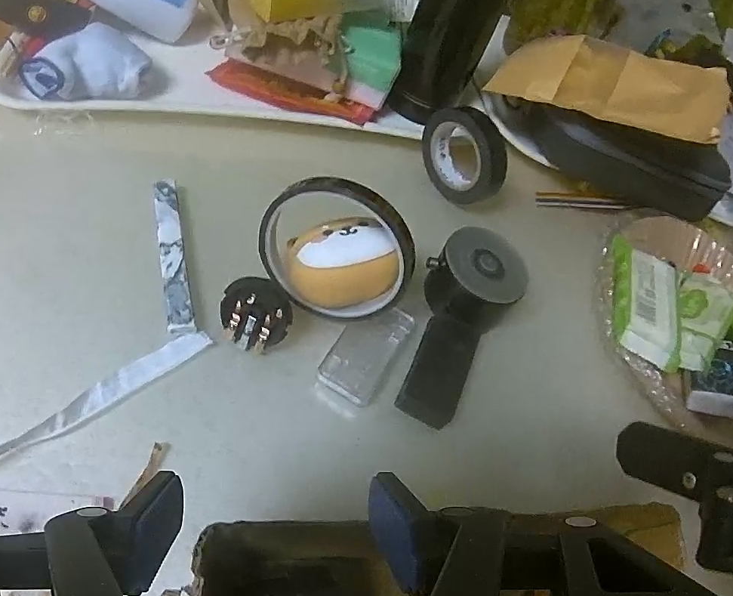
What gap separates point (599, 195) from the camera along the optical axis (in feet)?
1.61

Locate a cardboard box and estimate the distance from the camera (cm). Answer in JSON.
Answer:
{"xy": [290, 580], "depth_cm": 20.7}

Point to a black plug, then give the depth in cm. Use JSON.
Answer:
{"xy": [256, 313], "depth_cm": 29.7}

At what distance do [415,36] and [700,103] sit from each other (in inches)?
9.45

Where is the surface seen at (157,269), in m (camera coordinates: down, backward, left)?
(-0.019, -0.322, 0.125)

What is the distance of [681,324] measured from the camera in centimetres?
38.4

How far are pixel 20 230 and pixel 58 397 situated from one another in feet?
0.41

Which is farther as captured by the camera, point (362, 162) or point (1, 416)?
point (362, 162)

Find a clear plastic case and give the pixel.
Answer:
(367, 357)

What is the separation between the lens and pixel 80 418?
25.5 cm

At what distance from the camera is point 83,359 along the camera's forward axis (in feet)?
0.91

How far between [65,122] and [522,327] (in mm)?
370

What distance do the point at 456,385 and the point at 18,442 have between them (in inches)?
9.57

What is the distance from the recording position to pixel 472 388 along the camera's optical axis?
0.34 m

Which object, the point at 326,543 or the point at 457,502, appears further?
the point at 457,502

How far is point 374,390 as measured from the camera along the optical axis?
31.8 cm

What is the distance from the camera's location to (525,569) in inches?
3.51

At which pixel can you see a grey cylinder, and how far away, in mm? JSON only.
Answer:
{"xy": [482, 278], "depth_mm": 339}

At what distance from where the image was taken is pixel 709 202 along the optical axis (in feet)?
1.50

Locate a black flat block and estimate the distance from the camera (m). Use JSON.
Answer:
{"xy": [437, 376], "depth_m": 0.319}

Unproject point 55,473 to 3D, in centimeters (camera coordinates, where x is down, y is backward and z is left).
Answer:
(8.6, -23.8, 15.3)

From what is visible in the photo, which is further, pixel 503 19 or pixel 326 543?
pixel 503 19

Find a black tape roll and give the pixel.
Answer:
[465,155]
